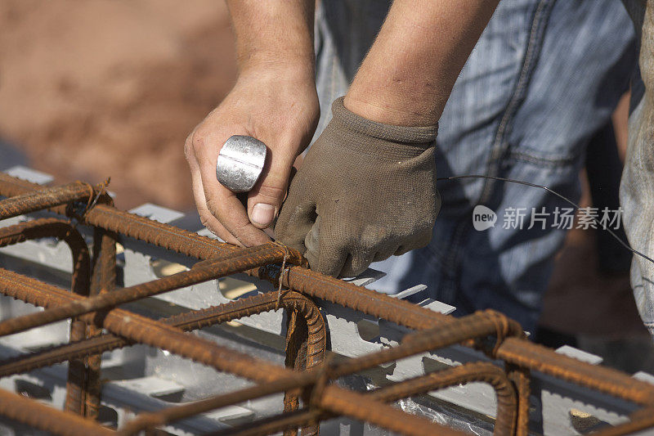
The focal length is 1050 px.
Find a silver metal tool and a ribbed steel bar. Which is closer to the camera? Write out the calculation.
Silver metal tool: pixel (240, 163), depth ≈ 78.6 cm
Ribbed steel bar: pixel (354, 366), depth ≈ 59.8 cm
Compare the depths: 59.8 < 78.6
Closer to the camera: ribbed steel bar
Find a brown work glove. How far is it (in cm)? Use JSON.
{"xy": [361, 194], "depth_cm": 77.3}
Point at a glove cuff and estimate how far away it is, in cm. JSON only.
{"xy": [382, 128], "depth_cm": 77.0}
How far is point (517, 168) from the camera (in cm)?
109.2
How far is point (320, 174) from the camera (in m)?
0.780
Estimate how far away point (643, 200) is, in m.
0.871
